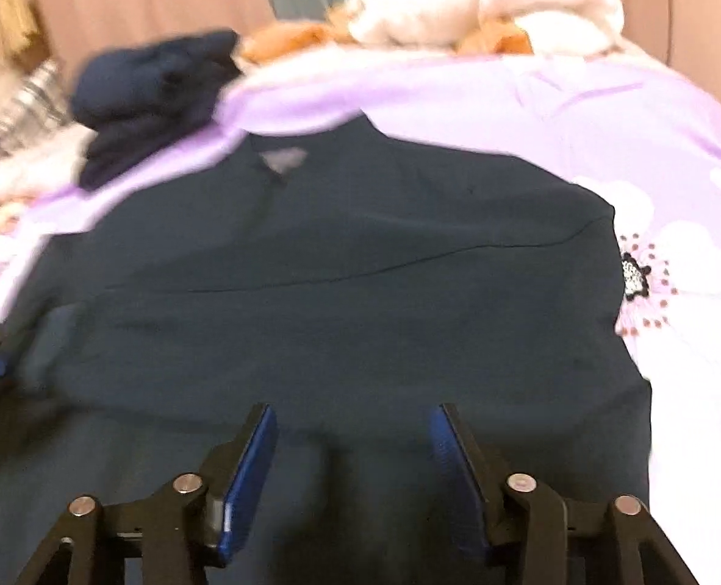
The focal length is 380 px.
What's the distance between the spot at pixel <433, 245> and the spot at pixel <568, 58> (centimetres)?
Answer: 42.9 centimetres.
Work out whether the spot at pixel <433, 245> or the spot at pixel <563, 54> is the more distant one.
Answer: The spot at pixel <563, 54>.
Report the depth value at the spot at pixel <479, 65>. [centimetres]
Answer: 41.7 centimetres.
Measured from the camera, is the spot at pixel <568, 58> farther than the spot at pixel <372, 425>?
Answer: Yes.
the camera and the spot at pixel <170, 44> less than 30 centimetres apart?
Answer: No.
